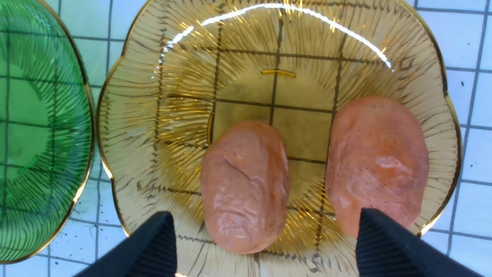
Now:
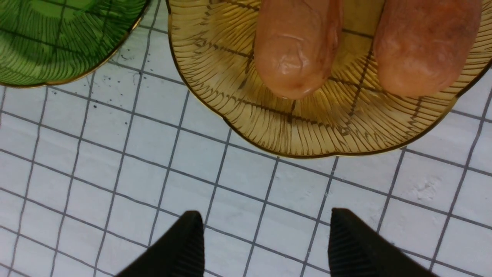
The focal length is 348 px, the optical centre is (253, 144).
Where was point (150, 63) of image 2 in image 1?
[103, 214]
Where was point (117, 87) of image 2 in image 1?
[76, 242]
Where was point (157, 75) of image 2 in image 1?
[113, 225]
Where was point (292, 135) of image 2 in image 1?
[261, 275]
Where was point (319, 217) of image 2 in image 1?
out of view
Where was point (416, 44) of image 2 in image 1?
[366, 203]
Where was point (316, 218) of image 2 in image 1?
out of view
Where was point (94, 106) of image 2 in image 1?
[56, 262]
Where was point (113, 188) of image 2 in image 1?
out of view
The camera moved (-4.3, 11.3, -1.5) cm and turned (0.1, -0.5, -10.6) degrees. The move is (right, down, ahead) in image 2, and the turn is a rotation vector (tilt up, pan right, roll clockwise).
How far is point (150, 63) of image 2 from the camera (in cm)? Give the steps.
Same point in image 1: (103, 214)
Lens distortion: small
Without the rotation = (103, 214) rotated by (-0.1, 0.5, 10.6) degrees = (96, 186)
Parallax in y = 186 - 63 = 123 px
Pixels from centre = 186 - 144 = 42 px
Depth = (focal length · move down - pixels from centre · move ahead) / parallax = (348 · 11.3 - 42 · (-1.5)) / 123 = (3932.4 - (-63)) / 123 = 3995.4 / 123 = 32.5 cm
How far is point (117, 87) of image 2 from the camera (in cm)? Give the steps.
Same point in image 1: (76, 242)
Lens distortion: small
Without the rotation = (76, 242) rotated by (-0.1, 0.5, 10.6) degrees = (65, 208)
Parallax in y = 208 - 87 = 121 px
Pixels from centre = 208 - 144 = 64 px
Depth = (focal length · move down - pixels from centre · move ahead) / parallax = (348 · 11.3 - 64 · (-1.5)) / 121 = (3932.4 - (-96)) / 121 = 4028.4 / 121 = 33.3 cm
